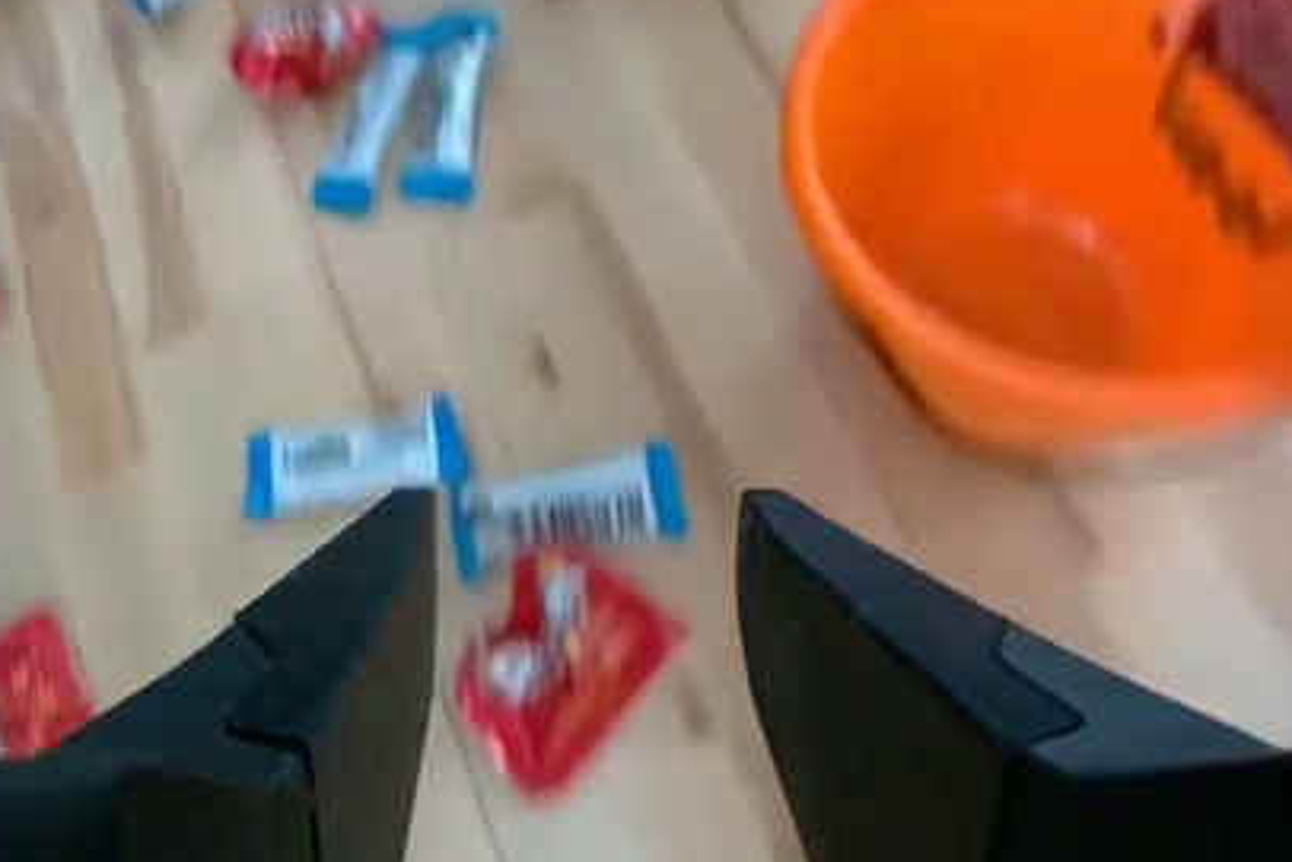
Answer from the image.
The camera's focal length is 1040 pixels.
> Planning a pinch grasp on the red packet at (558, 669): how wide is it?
About 5.3 cm across.
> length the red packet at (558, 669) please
I make the red packet at (558, 669) about 7.5 cm.
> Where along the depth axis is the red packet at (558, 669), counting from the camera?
Somewhere near 35.9 cm.
